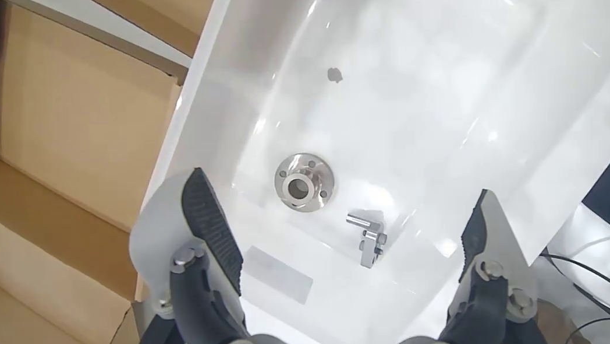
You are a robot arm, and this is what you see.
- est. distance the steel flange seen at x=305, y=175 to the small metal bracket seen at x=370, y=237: 80 millimetres
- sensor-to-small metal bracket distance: 251 millimetres
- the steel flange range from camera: 251 millimetres
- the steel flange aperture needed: 58 millimetres
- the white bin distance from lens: 205 millimetres
